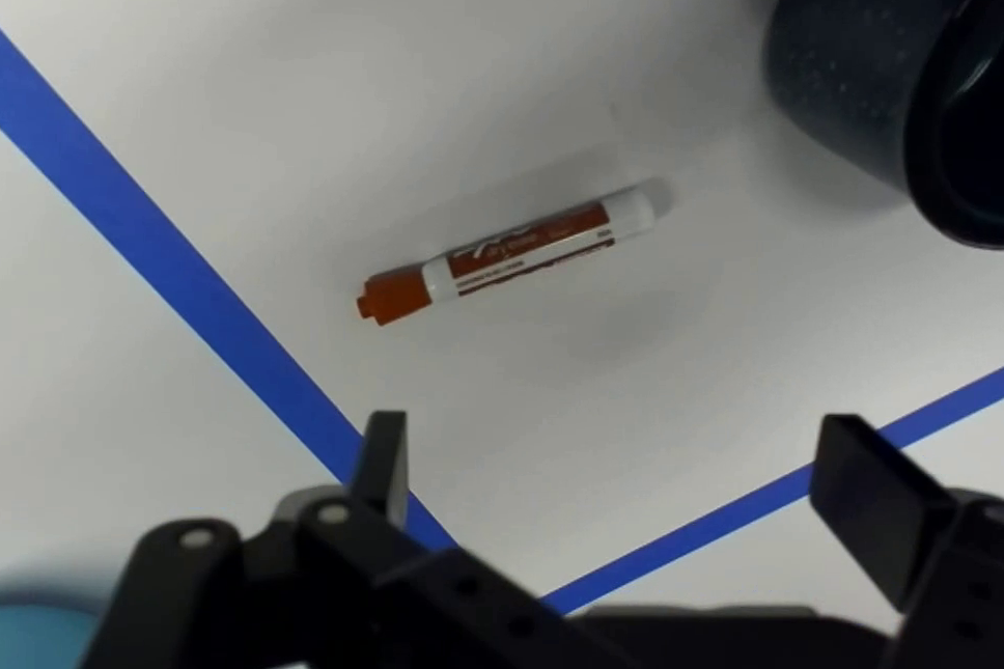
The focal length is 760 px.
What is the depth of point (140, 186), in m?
0.27
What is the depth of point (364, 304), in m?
0.30
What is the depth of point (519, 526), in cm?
39.8
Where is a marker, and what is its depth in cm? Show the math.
Position in the image: (613, 218)
Opposite edges: (358, 307), (651, 205)
Apparent size = sqrt((651 - 358)^2 + (307 - 205)^2) = 310 px
Real size: about 12.1 cm
Distance from the camera = focal length * real size / apparent size = 760 * 12.1 / 310 = 29.7 cm
